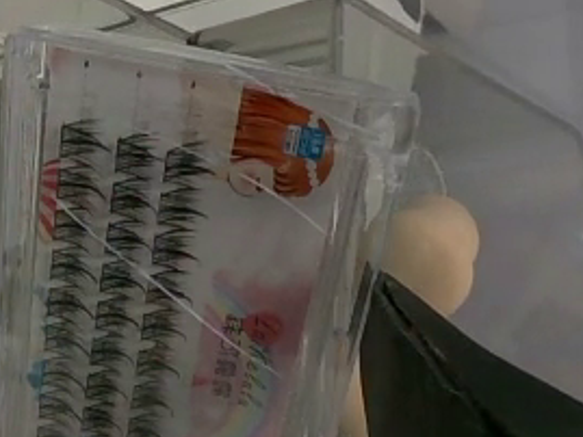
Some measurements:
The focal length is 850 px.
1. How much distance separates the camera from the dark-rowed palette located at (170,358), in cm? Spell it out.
Fourteen centimetres.
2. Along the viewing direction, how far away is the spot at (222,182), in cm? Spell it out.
Thirteen centimetres.
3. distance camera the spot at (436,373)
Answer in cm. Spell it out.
Ten centimetres.
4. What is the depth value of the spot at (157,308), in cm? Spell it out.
Fourteen centimetres.
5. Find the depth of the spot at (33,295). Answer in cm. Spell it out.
Fourteen centimetres.
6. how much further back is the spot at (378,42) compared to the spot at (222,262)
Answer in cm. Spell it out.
Nine centimetres.
